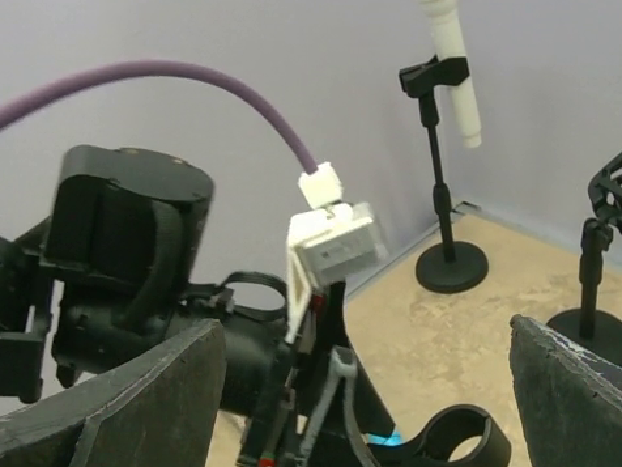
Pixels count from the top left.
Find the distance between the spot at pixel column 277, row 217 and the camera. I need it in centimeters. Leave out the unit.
81.3
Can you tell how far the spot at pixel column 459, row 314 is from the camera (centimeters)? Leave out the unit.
76.9
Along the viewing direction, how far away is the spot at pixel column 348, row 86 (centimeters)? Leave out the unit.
81.2
